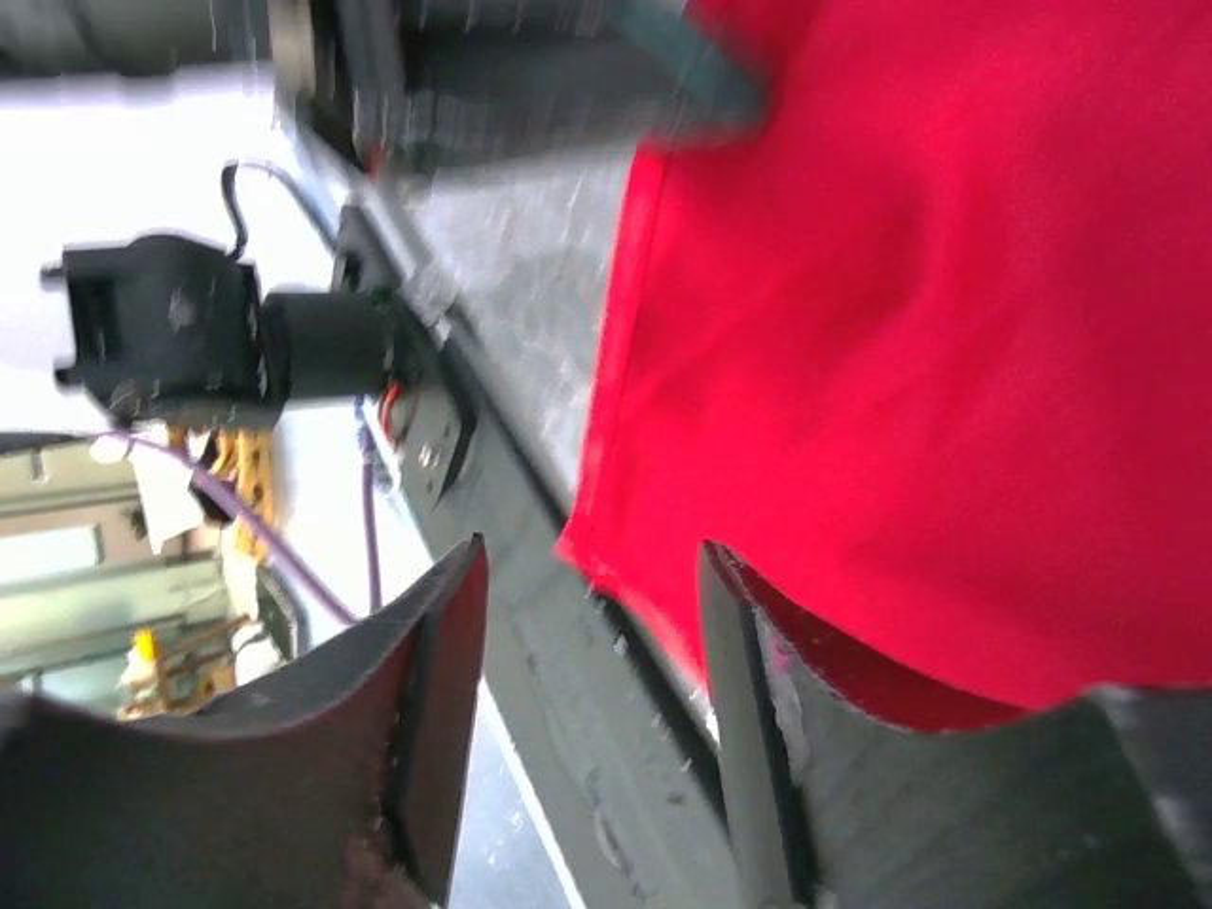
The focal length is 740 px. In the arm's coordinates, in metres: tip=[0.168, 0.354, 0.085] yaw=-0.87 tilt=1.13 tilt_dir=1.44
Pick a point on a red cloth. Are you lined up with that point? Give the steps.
Red cloth: pixel (906, 355)
Where the gripper would land if lowered straight down: (820, 514)
Gap right in the image: about 0.024 m
Gap up in the image: about 0.040 m
Image right, in the arm's axes = (cos(yaw), sin(yaw)) = (cos(-0.87), sin(-0.87)) = (0.645, -0.764)
Image up, in the arm's axes = (-sin(yaw), cos(yaw)) = (0.764, 0.645)
Move = gap right * image right + gap up * image up = 0.024 * (0.645, -0.764) + 0.040 * (0.764, 0.645) = (0.046, 0.007) m
Target = tip + move = (0.168, 0.354) + (0.046, 0.007) = (0.214, 0.361) m
Length of the move = sqrt(0.046^2 + 0.007^2) = 0.047 m
Lined up (within 0.02 m)? 0.047 >= 0.02, so no
